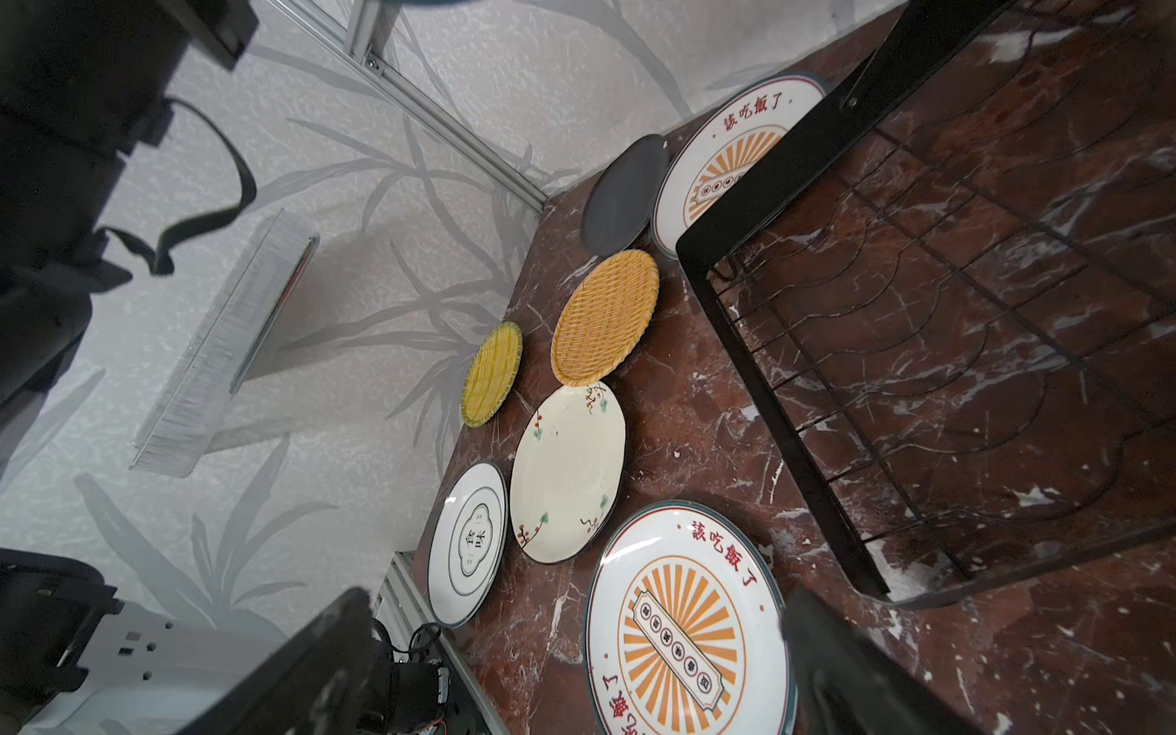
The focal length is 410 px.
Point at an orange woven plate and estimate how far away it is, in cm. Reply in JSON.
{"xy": [606, 315], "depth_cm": 52.4}
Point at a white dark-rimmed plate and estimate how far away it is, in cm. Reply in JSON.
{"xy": [471, 522], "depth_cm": 60.4}
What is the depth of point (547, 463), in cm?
50.8
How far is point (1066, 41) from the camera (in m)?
0.267
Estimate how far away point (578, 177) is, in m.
0.812
